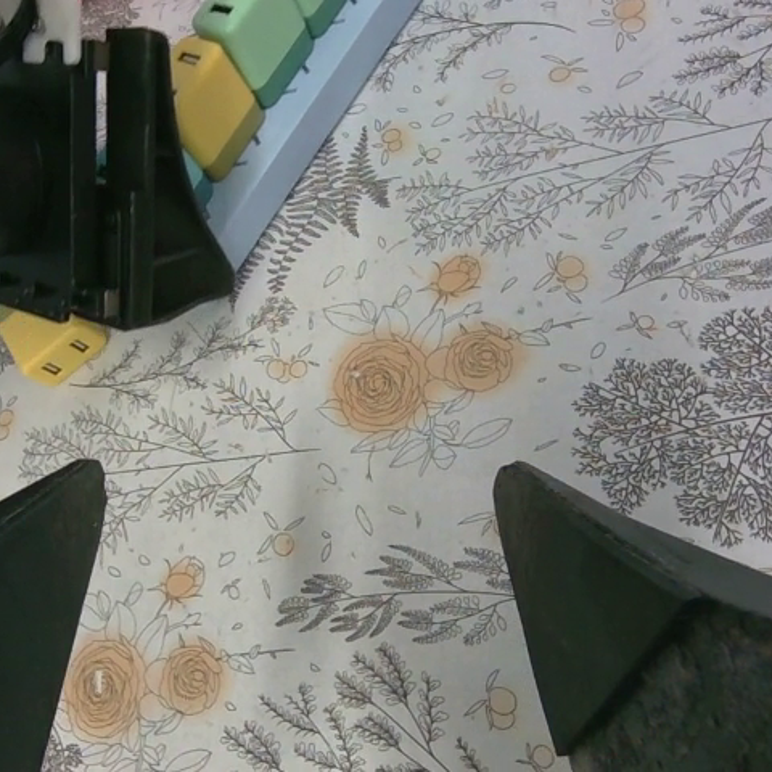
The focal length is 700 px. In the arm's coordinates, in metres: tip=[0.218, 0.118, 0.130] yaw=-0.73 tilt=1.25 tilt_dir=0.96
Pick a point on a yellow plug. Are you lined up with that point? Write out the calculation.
Yellow plug: pixel (52, 346)
Going straight down, the gripper lands at: (421, 553)
Gap right in the picture ≈ -0.163 m
Gap up in the picture ≈ 0.101 m
Picture right, in the arm's axes = (cos(yaw), sin(yaw)) = (cos(-0.73), sin(-0.73)) = (0.745, -0.667)
Picture up, in the arm's axes = (-sin(yaw), cos(yaw)) = (0.667, 0.745)
Move = gap right × picture right + gap up × picture up = -0.163 × (0.745, -0.667) + 0.101 × (0.667, 0.745) = (-0.054, 0.184) m
New position = tip + move = (0.218, 0.118) + (-0.054, 0.184) = (0.164, 0.302) m
Distance to move = √((-0.054)² + 0.184²) = 0.192 m
Lined up (within 0.02 m)? 0.192 ≥ 0.02, so no
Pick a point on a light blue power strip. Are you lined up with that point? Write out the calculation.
Light blue power strip: pixel (303, 119)
Going straight down, the gripper lands at: (421, 553)
Gap right in the picture ≈ -0.037 m
Gap up in the picture ≈ 0.194 m
Picture right, in the arm's axes = (cos(yaw), sin(yaw)) = (cos(-0.73), sin(-0.73)) = (0.745, -0.667)
Picture up, in the arm's axes = (-sin(yaw), cos(yaw)) = (0.667, 0.745)
Move = gap right × picture right + gap up × picture up = -0.037 × (0.745, -0.667) + 0.194 × (0.667, 0.745) = (0.102, 0.169) m
New position = tip + move = (0.218, 0.118) + (0.102, 0.169) = (0.320, 0.287) m
Distance to move = √(0.102² + 0.169²) = 0.197 m
Lined up (within 0.02 m)? 0.197 ≥ 0.02, so no
